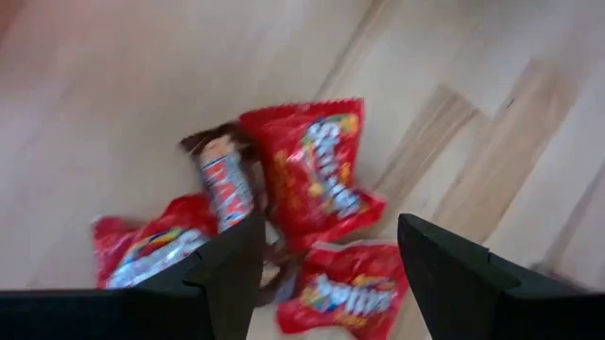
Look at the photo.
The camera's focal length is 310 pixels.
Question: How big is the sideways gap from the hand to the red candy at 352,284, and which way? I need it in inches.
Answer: 0.6 inches right

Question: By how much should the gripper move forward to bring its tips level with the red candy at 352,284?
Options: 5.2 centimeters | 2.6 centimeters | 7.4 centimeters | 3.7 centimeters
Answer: 3.7 centimeters

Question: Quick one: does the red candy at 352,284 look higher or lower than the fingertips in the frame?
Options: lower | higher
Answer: lower

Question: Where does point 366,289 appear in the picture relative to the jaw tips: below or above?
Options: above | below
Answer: below

